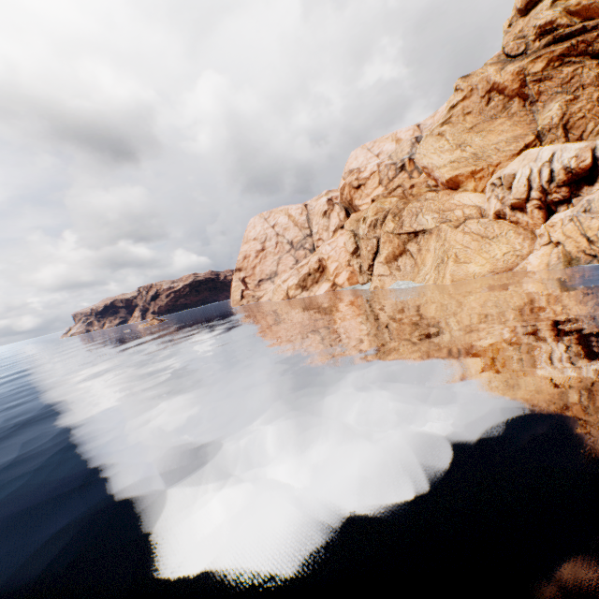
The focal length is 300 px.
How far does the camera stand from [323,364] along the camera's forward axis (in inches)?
734

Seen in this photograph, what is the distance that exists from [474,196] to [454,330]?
37.1 meters

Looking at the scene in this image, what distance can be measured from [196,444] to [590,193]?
46363 millimetres

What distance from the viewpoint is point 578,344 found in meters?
13.2

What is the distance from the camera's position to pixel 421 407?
11234 millimetres

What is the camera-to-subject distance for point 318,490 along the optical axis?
829 cm

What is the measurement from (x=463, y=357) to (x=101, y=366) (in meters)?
40.5

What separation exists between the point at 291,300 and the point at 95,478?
52523 mm

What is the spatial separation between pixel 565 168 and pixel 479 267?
13372 millimetres

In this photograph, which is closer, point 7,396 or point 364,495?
point 364,495

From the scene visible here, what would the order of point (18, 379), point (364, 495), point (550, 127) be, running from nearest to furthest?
point (364, 495), point (550, 127), point (18, 379)

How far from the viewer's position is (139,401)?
2008cm

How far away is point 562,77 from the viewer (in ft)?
112

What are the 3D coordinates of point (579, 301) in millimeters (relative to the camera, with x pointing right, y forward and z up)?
(17754, 18969, -148)

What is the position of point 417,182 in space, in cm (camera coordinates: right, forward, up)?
(2295, 5806, 2277)

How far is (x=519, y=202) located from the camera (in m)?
37.2

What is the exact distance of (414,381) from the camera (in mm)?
13523

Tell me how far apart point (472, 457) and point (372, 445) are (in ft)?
9.23

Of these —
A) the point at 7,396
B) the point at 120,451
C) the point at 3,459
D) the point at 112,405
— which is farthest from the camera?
the point at 7,396

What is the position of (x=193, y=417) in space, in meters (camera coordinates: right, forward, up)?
(-5.43, 15.30, -6.05)

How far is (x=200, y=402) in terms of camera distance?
17125 mm

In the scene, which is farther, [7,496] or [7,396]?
[7,396]
